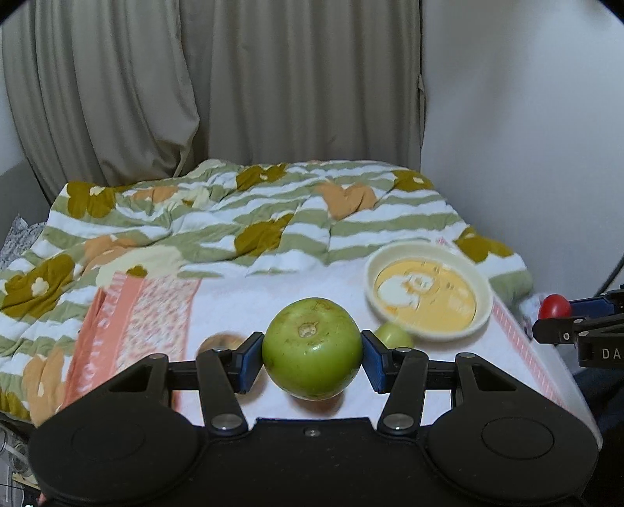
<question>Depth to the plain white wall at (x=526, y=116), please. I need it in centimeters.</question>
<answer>64.0 cm or so.</answer>
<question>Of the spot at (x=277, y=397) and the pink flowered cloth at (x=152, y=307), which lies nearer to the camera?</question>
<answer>The spot at (x=277, y=397) is closer.</answer>
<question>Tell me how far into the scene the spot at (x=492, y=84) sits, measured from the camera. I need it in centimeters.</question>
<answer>About 73.1 cm.</answer>
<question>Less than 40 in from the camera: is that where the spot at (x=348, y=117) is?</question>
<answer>No</answer>
